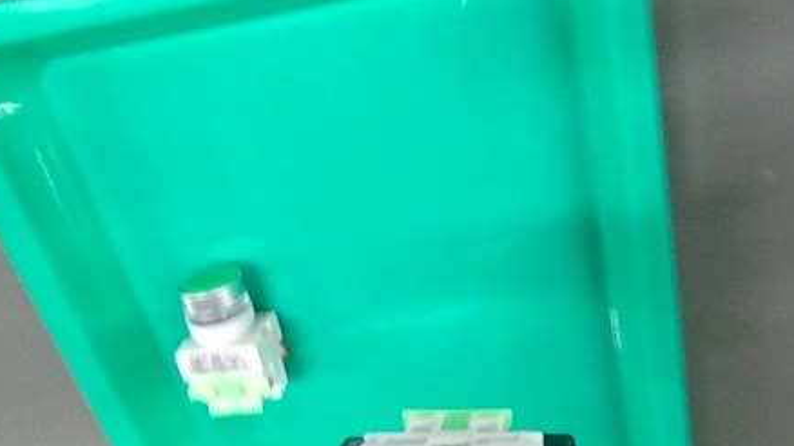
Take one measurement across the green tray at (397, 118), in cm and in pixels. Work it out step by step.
True size: about 26.2 cm
Edge pixels: (20, 272), (668, 211)
Size in the image = sqrt((668 - 20)^2 + (272 - 211)^2) = 651 px
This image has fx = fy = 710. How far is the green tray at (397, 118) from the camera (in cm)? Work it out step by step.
Depth = focal length * true size / size in the image = 710 * 26.2 / 651 = 28.6 cm
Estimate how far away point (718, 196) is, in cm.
29.7
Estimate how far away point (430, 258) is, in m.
0.311
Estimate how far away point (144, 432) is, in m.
0.326
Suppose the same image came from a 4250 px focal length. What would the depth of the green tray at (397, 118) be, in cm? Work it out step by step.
Depth = focal length * true size / size in the image = 4250 * 26.2 / 651 = 171.0 cm
